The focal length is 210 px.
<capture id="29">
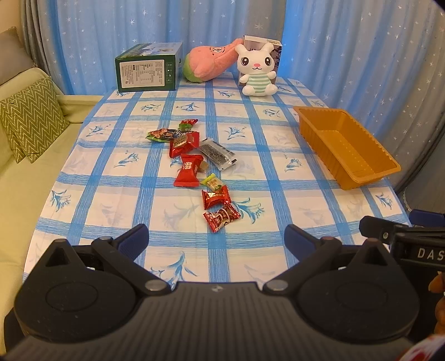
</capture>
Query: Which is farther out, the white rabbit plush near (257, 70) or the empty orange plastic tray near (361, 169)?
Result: the white rabbit plush
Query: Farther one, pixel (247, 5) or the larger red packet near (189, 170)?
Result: pixel (247, 5)
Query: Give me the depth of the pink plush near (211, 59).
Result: 641 millimetres
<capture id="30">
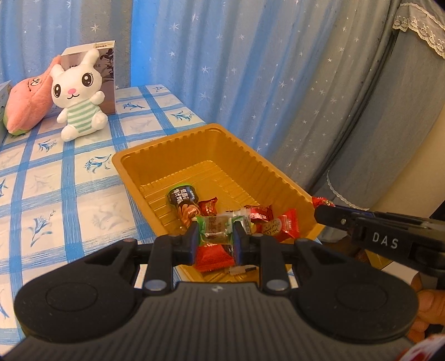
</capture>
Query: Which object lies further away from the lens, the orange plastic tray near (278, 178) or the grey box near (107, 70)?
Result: the grey box
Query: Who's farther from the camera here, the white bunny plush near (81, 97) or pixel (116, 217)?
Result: the white bunny plush near (81, 97)
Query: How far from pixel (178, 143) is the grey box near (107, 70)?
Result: 275 millimetres
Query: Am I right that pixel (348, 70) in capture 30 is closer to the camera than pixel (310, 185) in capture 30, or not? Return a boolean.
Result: true
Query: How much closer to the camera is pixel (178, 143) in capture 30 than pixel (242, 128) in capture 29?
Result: 166 millimetres
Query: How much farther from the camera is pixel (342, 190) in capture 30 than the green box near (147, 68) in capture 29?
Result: 440 millimetres
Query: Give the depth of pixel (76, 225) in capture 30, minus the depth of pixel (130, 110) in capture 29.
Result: -286 millimetres
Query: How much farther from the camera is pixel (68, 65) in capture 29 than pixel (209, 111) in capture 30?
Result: 150 millimetres
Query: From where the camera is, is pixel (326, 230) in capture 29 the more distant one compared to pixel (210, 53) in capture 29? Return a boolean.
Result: false
